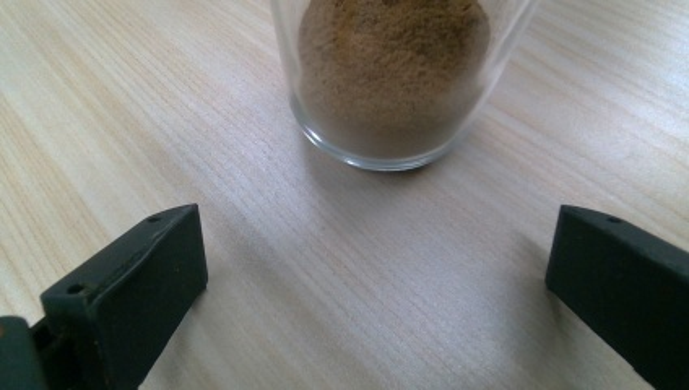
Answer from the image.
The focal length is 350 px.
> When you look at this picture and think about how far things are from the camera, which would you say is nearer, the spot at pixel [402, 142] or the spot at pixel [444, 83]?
the spot at pixel [444, 83]
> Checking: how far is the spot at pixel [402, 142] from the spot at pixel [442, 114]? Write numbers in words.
two centimetres
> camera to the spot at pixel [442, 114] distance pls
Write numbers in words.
twelve centimetres
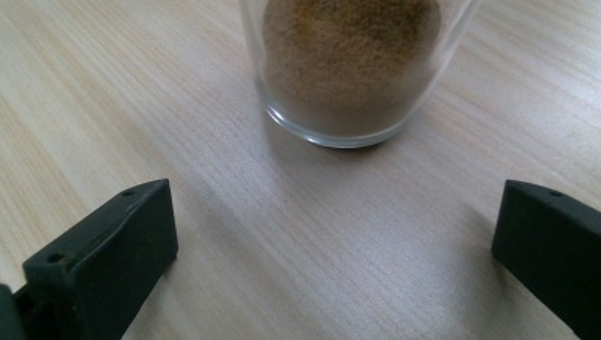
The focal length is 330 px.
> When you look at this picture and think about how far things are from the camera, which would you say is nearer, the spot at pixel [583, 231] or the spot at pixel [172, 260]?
the spot at pixel [583, 231]
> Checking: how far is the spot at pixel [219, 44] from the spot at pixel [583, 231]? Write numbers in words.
eighteen centimetres
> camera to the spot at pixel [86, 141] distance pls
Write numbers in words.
sixteen centimetres
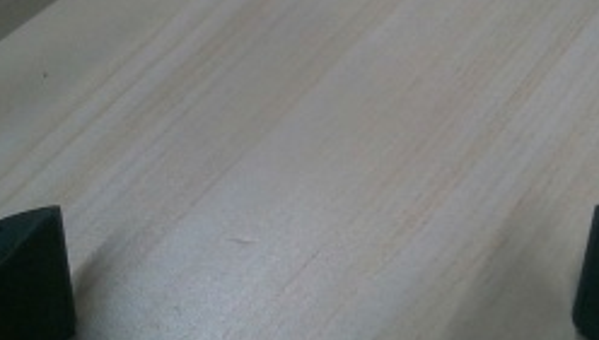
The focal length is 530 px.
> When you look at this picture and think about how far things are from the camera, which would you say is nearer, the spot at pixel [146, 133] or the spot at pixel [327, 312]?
the spot at pixel [327, 312]
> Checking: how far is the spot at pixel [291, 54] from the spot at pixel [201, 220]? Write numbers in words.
six centimetres
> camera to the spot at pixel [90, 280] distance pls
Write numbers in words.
thirteen centimetres
